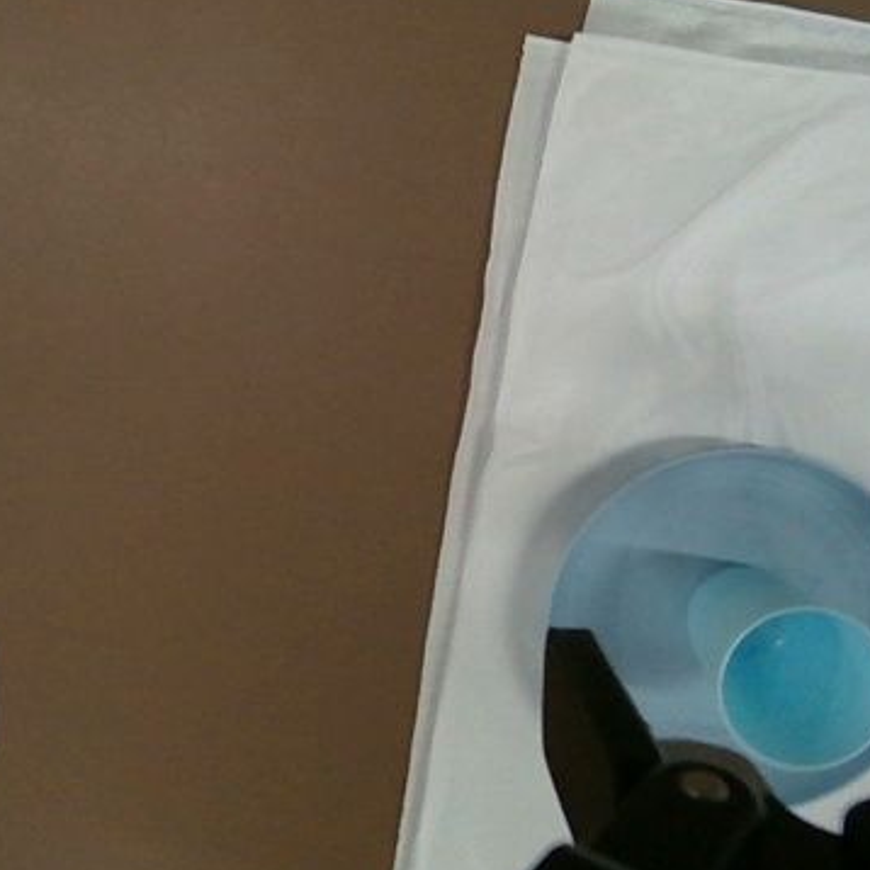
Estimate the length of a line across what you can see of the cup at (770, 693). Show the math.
Real size ≈ 7.4 cm
Edge pixels: (743, 745), (817, 606)
Apparent size = √((817 − 743)² + (745 − 606)²) = 157 px
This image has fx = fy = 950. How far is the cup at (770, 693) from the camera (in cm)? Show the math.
Depth = focal length × real size / apparent size = 950 × 7.4 / 157 = 44.8 cm
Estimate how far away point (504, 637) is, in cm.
51.8
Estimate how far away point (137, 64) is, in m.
0.51
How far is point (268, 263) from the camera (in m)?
0.51
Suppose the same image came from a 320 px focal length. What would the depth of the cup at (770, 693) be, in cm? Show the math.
Depth = focal length × real size / apparent size = 320 × 7.4 / 157 = 15.1 cm
